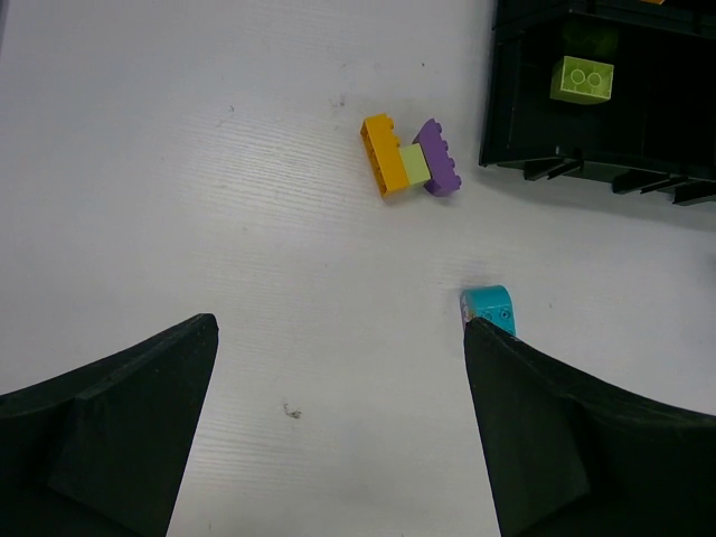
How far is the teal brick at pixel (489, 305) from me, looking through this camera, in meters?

0.357 meters from the camera.

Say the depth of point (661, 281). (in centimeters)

About 41.2 centimeters from the camera.

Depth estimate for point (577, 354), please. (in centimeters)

I'd estimate 40.2 centimeters.

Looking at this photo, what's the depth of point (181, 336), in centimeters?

Around 12.2 centimeters.

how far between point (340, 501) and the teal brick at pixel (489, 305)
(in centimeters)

~21.1 centimeters

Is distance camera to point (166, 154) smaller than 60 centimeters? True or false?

True

